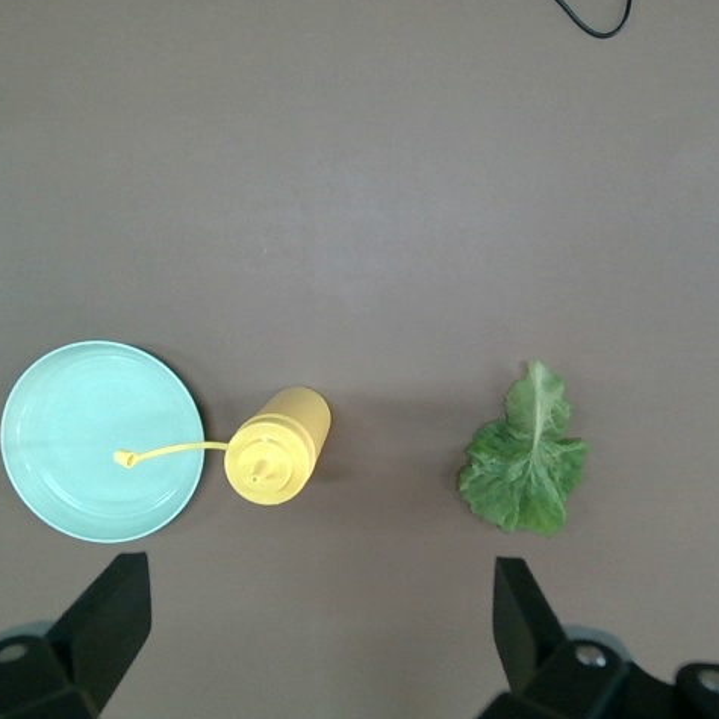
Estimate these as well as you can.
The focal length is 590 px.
[request] Which vertical line of a 3x3 composition grid lies farther from the green lettuce leaf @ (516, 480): right or left?
[reply] left
[request] If the robot shifts sideways to the camera's right, does it go away from or toward the green lettuce leaf?
[reply] toward
[request] Which half of a non-mirrored copy of this photo contains the mint-green plate @ (96, 400), left or right?
[reply] left
